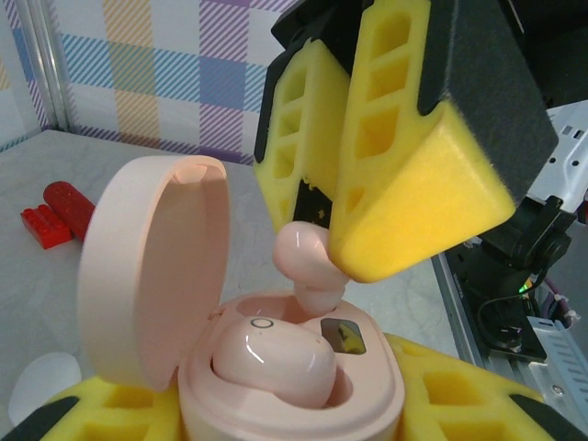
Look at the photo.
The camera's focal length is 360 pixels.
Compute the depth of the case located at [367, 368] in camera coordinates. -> about 2.4 inches
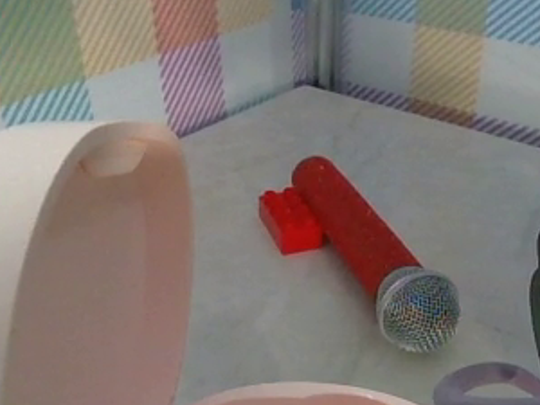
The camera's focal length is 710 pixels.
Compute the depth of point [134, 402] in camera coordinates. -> about 3.2 inches
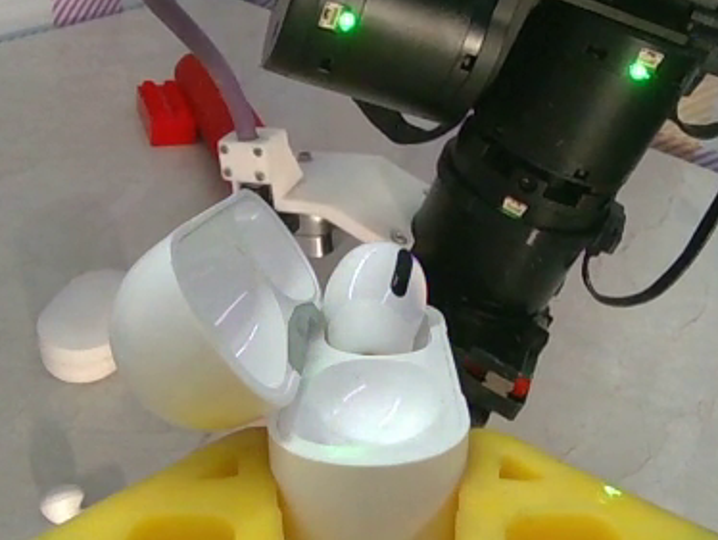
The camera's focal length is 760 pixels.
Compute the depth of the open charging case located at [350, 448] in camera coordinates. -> about 2.9 inches
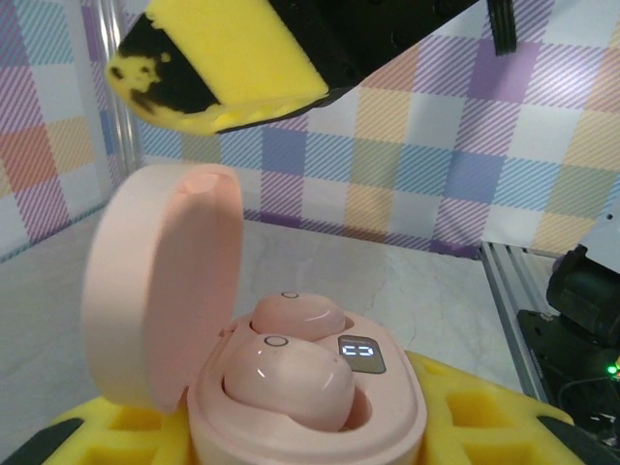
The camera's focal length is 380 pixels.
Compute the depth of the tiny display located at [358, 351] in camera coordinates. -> about 2.9 inches
